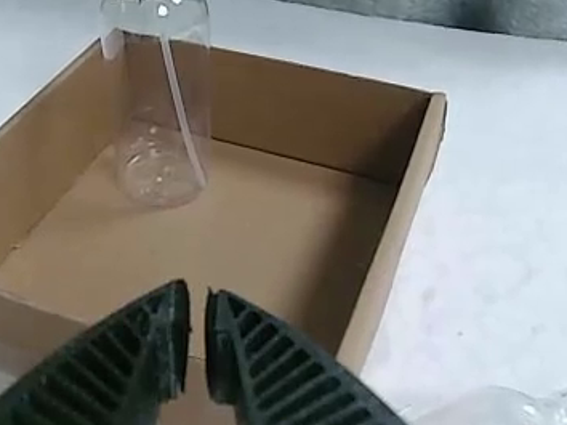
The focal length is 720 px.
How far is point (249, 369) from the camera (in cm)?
11.2
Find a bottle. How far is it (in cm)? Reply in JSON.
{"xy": [156, 84], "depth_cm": 27.8}
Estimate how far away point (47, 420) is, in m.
0.10
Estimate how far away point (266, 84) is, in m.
0.30
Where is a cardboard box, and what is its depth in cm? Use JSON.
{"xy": [311, 116], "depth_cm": 30.6}
